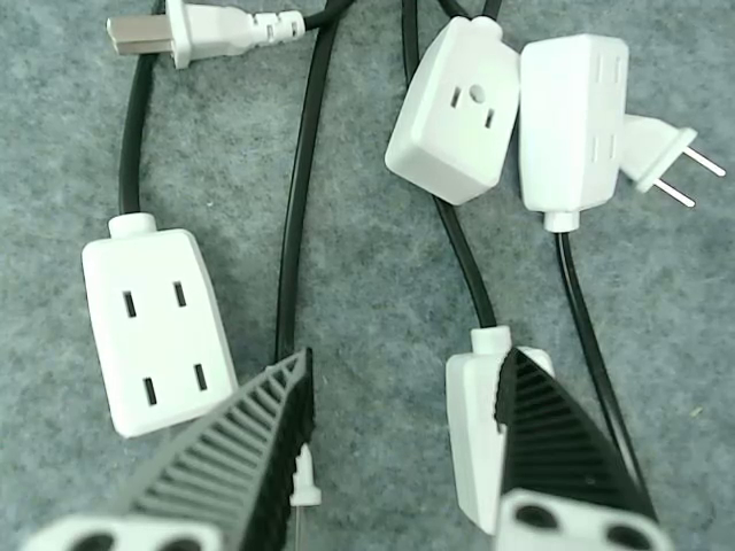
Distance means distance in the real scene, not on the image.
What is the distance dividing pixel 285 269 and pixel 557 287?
0.303ft

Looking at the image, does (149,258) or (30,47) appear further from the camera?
(30,47)

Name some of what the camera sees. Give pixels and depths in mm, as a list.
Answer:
- tall block (574, 109): 151 mm
- cube socket (459, 109): 148 mm
- two-outlet block (155, 327): 129 mm

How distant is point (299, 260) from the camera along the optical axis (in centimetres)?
16.2

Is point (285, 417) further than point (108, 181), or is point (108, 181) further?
point (108, 181)

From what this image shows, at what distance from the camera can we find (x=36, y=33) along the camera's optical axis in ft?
0.507

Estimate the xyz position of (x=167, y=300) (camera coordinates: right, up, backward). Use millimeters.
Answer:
(-50, -6, -131)

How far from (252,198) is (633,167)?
0.128 meters

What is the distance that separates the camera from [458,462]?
0.156 metres

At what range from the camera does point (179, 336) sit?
130 mm

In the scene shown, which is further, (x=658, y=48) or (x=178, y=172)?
(x=658, y=48)

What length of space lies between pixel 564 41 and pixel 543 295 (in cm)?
7.9

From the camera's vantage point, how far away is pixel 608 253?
0.182m

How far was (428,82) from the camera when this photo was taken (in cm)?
14.7

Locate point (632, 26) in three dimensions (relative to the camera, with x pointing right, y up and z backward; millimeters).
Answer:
(99, 93, -193)

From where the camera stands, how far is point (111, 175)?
15.5cm

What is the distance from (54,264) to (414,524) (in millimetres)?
132

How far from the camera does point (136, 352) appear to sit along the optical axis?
4.98 inches
